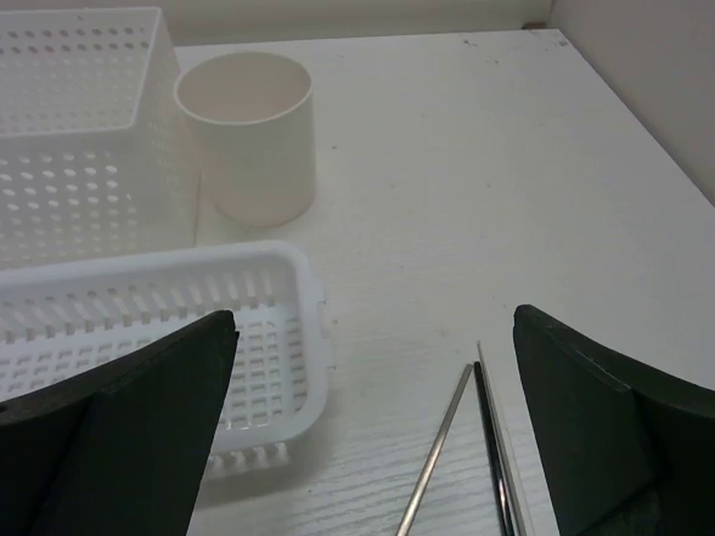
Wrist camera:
how much further does the gripper need to advance to be level with the cup
Use metres. Reply in plain English.

The approach-axis offset between the TCP and the cup is 0.20m.

For alignment with the cup, is a left correction of the hand required?

Yep

On which side, left or right, of the fingers is the thin dark chopstick at pixel column 499, row 477? Reply in plain English.

To grasp the thin dark chopstick at pixel column 499, row 477, the jaws have to slide right.

